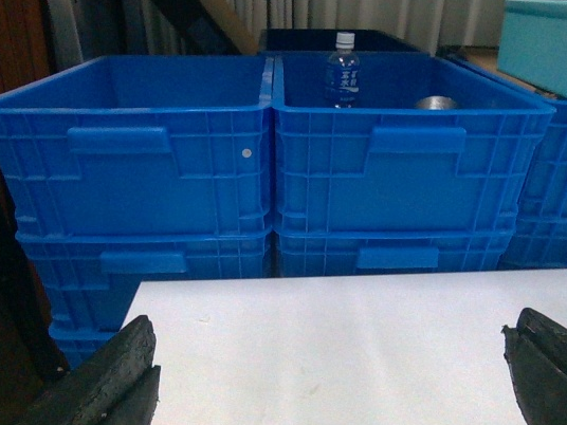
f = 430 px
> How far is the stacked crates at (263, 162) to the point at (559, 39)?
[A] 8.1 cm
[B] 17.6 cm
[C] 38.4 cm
[C]
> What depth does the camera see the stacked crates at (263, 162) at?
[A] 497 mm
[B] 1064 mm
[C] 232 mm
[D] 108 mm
[A]
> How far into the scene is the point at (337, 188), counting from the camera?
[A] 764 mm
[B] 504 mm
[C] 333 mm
[B]
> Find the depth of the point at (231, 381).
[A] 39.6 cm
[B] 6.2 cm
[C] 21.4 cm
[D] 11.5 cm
[A]
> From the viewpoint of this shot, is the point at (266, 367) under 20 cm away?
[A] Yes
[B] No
[B]
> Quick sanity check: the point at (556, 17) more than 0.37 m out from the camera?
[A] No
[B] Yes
[B]
